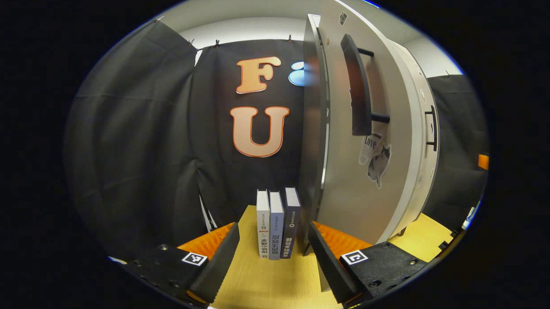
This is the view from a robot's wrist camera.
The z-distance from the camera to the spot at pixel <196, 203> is 27.9 inches.
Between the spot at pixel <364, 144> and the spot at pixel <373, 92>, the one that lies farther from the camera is the spot at pixel <364, 144>.
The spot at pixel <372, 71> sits 4.7 inches from the camera.
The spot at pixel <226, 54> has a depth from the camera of 26.6 inches.
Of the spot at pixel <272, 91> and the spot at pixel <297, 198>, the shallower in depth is the spot at pixel <297, 198>.
